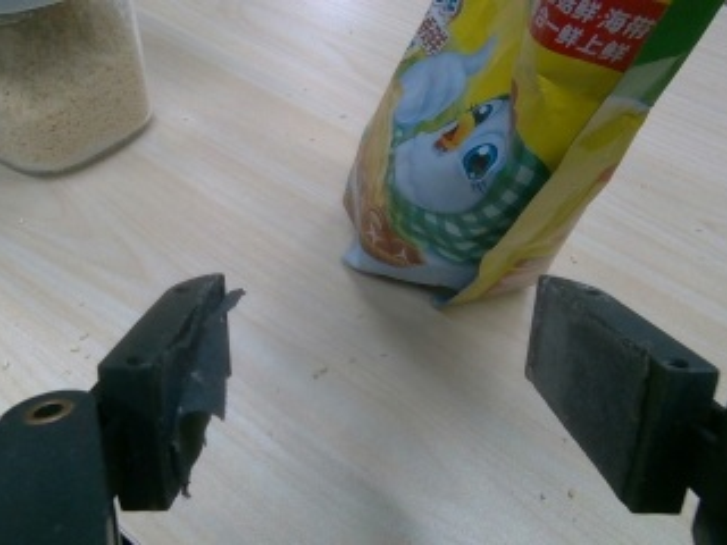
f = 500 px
Measure how far the point at x=355, y=46 and the yellow printed seasoning pouch at pixel x=487, y=146 are from each other. (Unit: centimeters) Return JSON.
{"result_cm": 21.5}
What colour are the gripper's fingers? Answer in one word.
Black
Guess how far the point at x=394, y=225 is from the lens. (Unit: centimeters) Return JSON.
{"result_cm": 16.0}
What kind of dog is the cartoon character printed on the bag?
The cartoon character on the bag is not a dog but a white bird-like figure with a beak.
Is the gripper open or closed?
The gripper is open, with a wide gap between its two fingers.
